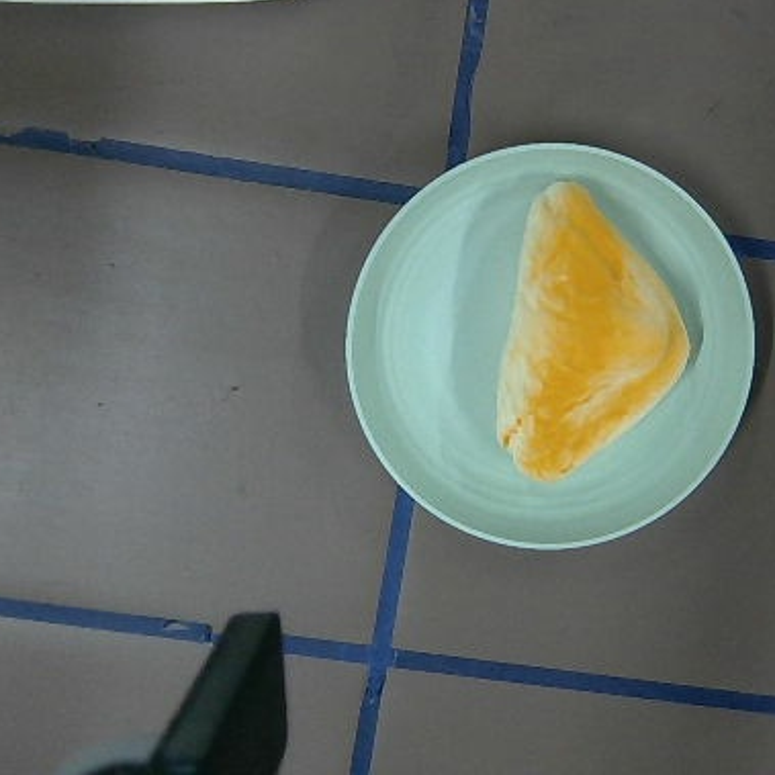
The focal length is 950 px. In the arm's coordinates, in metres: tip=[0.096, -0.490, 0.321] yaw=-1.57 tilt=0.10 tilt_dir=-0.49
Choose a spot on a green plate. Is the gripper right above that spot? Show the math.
Green plate: pixel (432, 348)
Spot straight below the gripper: (491, 385)
Error right in the image ≈ -0.029 m
Error up in the image ≈ 0.020 m
Image right, in the arm's axes = (cos(yaw), sin(yaw)) = (cos(-1.57), sin(-1.57)) = (0.001, -1.000)
Image up, in the arm's axes = (-sin(yaw), cos(yaw)) = (1.000, 0.001)
Move = error right * image right + error up * image up = -0.029 * (0.001, -1.000) + 0.020 * (1.000, 0.001) = (0.020, 0.029) m
New position = tip + move = (0.096, -0.490) + (0.020, 0.029) = (0.116, -0.461) m
Length of the move = sqrt(0.020^2 + 0.029^2) = 0.035 m
Lined up (within 0.02 m)? 0.035 >= 0.02, so no
